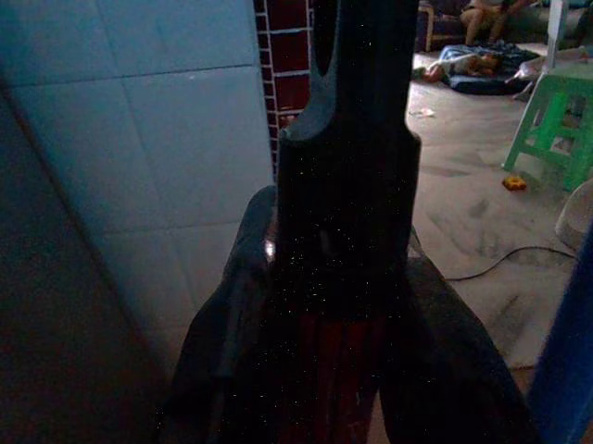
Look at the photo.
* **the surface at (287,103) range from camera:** 48.9 cm.
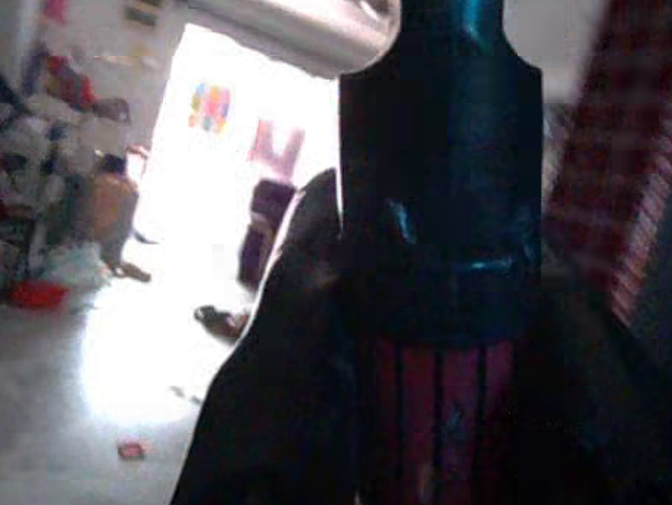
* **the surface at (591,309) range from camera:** 6.8 cm.
